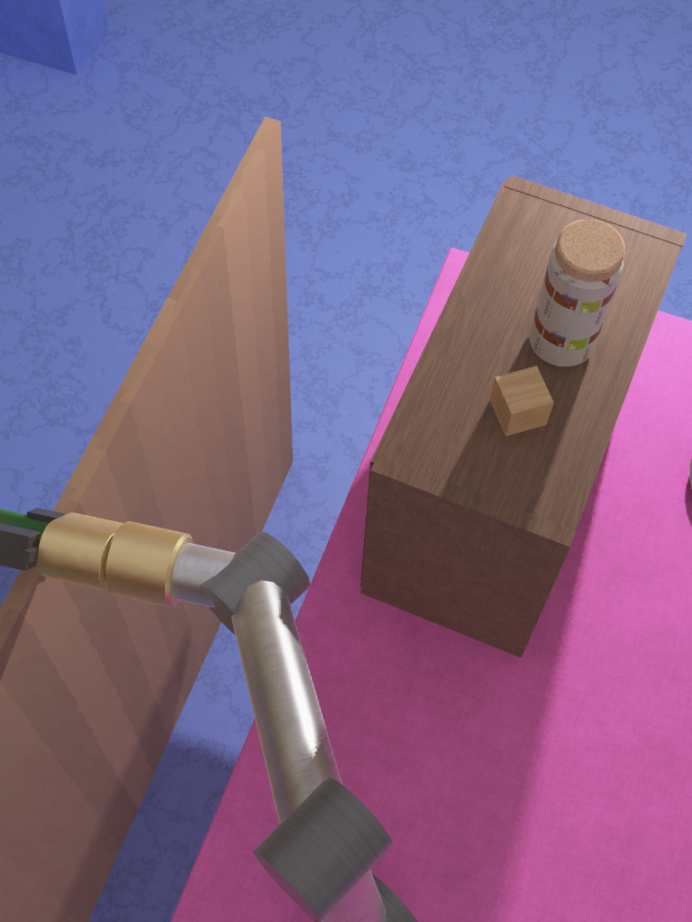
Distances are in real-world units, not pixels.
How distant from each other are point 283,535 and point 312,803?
50.94 inches

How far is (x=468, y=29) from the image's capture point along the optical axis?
2769 millimetres

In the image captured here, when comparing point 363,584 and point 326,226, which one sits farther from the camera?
point 326,226

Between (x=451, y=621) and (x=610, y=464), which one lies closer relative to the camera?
(x=451, y=621)

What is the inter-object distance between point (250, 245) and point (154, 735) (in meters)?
0.795

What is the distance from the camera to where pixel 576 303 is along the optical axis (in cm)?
103.9

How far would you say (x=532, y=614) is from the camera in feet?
3.915

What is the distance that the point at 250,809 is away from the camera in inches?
47.97

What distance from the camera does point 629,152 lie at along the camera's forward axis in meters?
2.608

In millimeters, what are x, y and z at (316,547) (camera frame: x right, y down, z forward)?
(-51, 152, 2166)

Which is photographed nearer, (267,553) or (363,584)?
(267,553)

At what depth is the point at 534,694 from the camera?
4.196 feet

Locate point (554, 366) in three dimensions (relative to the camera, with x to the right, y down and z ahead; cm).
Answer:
(19.1, -8.6, 113.1)

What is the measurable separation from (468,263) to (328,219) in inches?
53.79

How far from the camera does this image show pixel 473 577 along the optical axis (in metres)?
1.177

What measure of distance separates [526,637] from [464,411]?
271 mm

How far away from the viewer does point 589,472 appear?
1081mm
